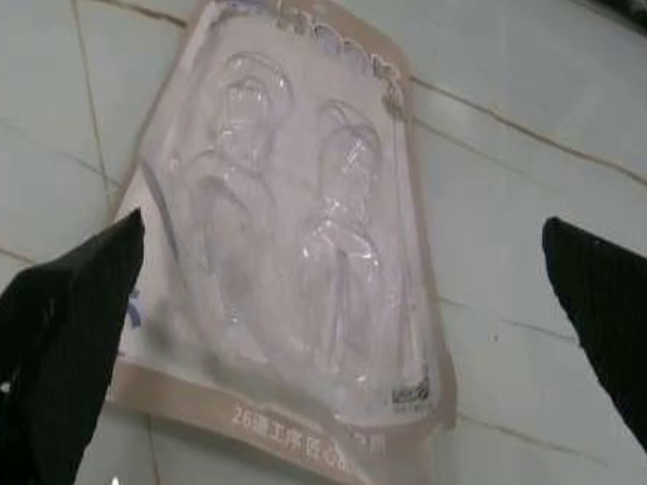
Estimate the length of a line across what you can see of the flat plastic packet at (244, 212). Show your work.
True span ≈ 11.0 cm
Opposite edges: (132, 173), (433, 279)
Span in the image = √((433 − 132)² + (279 − 173)²) = 319 px
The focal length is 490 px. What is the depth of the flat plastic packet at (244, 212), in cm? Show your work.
Distance from the camera = focal length × true span / span in the image = 490 × 11.0 / 319 = 16.9 cm
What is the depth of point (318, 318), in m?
0.152
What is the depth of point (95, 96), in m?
0.178
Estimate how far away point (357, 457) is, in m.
0.131
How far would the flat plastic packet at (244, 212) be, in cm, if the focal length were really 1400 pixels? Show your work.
Distance from the camera = focal length × true span / span in the image = 1400 × 11.0 / 319 = 48.3 cm
